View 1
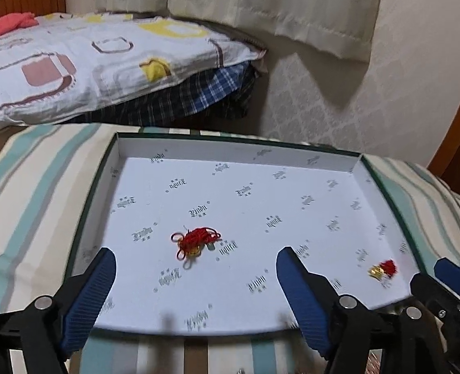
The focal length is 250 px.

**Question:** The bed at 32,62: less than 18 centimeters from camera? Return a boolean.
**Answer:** false

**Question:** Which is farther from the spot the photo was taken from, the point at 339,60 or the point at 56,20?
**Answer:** point at 56,20

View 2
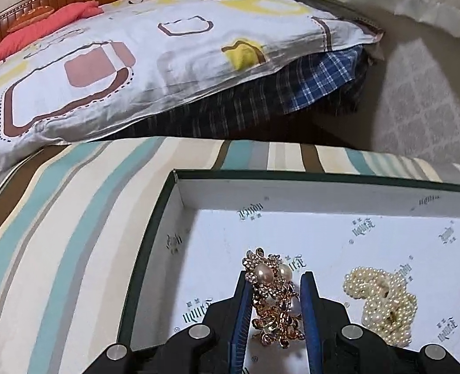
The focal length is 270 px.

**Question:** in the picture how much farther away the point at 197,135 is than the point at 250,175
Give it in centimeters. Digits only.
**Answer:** 37.3

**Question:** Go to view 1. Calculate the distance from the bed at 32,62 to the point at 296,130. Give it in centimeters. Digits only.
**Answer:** 91.7

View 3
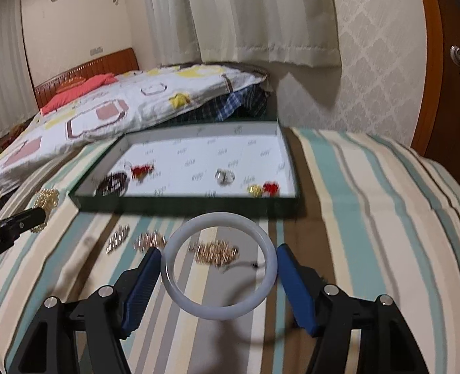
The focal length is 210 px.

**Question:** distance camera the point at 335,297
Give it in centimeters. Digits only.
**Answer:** 6.4

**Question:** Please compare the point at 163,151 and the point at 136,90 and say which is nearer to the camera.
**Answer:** point at 163,151

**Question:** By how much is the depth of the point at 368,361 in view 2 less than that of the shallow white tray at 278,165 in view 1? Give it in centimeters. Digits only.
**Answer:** 26.7

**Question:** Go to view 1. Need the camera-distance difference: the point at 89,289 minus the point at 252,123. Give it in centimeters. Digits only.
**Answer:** -99.1

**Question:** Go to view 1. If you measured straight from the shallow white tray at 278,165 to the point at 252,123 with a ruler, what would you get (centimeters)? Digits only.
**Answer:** 78.5

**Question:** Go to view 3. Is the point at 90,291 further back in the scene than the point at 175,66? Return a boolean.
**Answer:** false

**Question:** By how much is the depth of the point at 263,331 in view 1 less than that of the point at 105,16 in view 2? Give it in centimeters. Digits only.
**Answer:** 80.7

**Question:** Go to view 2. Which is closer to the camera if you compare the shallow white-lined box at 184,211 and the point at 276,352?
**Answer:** point at 276,352

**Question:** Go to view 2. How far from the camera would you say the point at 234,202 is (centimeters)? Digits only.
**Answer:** 18.2

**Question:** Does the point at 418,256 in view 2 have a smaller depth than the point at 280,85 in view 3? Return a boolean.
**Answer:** true

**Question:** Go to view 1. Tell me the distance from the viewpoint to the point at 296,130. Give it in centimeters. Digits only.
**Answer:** 95.6

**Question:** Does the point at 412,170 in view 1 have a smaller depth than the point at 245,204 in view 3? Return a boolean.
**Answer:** false

